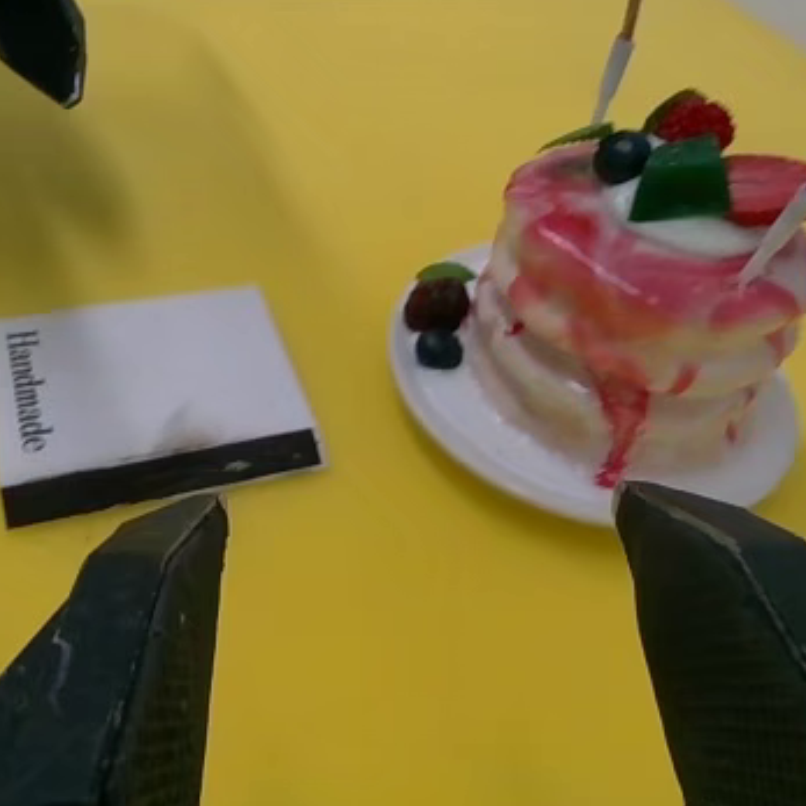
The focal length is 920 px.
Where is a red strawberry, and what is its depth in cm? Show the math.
Pixel: (691, 117)
Endpoints: (660, 114), (733, 124)
Span in pixels = √((733 - 660)² + (124 - 114)²) = 74 px
True span ≈ 1.8 cm
Distance from the camera = focal length · true span / span in pixels = 920 · 1.8 / 74 = 22.4 cm
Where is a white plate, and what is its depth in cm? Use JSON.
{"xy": [449, 403], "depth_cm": 25.3}
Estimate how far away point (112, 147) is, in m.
0.349
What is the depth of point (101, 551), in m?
0.080
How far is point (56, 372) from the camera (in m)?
0.254
